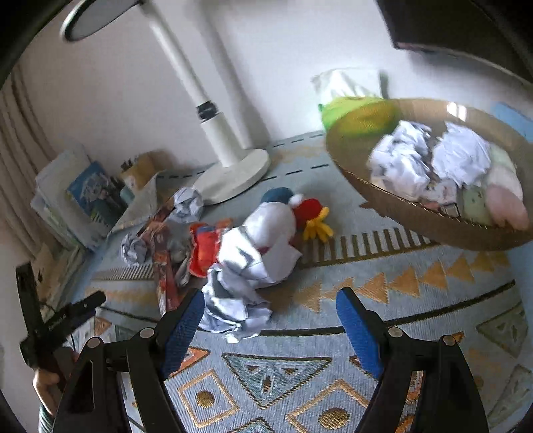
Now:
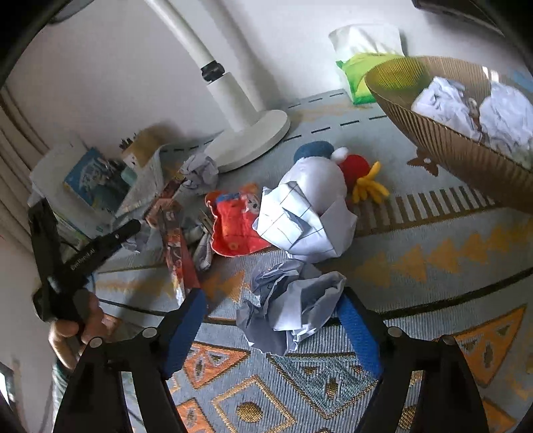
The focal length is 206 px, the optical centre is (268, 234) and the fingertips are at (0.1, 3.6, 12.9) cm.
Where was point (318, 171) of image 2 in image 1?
[271, 215]
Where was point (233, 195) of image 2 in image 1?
[211, 227]
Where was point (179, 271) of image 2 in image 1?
[163, 285]
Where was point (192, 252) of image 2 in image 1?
[174, 271]
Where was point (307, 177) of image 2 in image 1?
[262, 220]
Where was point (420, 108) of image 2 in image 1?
[375, 157]
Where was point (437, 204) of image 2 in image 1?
[378, 242]
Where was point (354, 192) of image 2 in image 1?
[305, 232]
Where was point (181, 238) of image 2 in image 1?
[167, 258]
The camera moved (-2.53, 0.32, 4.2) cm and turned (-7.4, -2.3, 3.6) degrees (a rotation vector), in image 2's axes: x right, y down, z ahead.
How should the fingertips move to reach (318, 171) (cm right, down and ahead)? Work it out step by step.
In image 1: (271, 215)
Lens distortion: small
Without the rotation = (271, 215) rotated by (7.4, 2.3, -3.6) degrees = (277, 187)
Disparity in x = 277 - 318 = -41 px
Pixels from centre = 277 - 268 = 9 px
Depth = (focal length × move right - pixels from centre × move ahead) / disparity = (206 × (-2.53) - 9 × 4.2) / (-41) = (-521.18 - 37.8) / (-41) = -558.98 / (-41) = 13.6 cm
Right of the camera ≈ 3.5 cm
Down from the camera ≈ -4.4 cm
Offset = (right, down, depth) - fingertips = (3.5, -4.4, 13.6) - (0.1, 3.6, 12.9) = (3.4, -8.0, 0.7) cm
Would closing now pinch that exact spot? no
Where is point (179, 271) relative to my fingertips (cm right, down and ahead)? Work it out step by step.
In image 1: (163, 285)
Lens distortion: too large to triangulate
Estimated depth ≈ 16.4 cm
Right of the camera ≈ -7.6 cm
Down from the camera ≈ 3.2 cm
Offset = (right, down, depth) - fingertips = (-7.6, 3.2, 16.4) - (0.1, 3.6, 12.9) = (-7.7, -0.4, 3.5) cm
Would closing now pinch that exact spot? no
